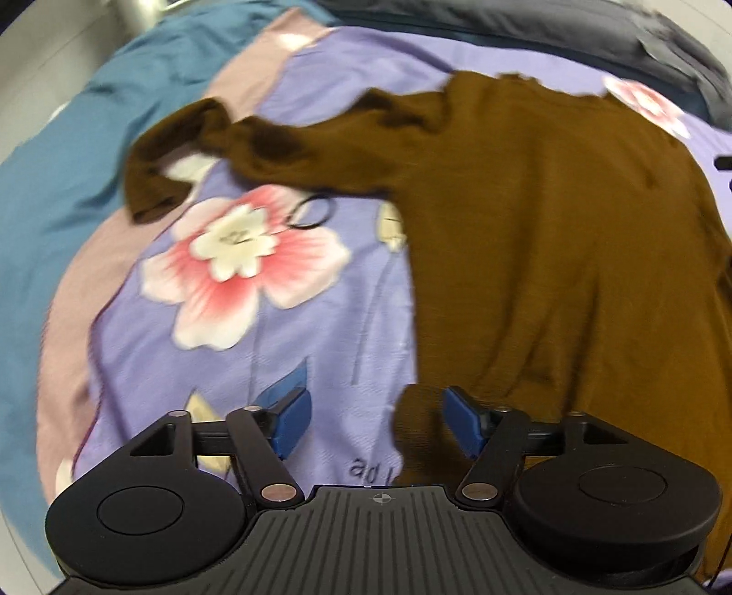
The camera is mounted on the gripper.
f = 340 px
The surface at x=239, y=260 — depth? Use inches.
It's 8.9 inches away.
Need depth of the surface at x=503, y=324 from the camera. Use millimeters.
The depth is 203 millimeters.
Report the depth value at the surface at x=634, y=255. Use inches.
Roughly 8.7 inches.
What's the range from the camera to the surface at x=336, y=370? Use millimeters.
196 millimeters from the camera.
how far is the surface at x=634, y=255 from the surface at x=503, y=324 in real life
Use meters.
Close to 0.143 meters.
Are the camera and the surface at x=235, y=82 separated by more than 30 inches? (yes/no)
No.
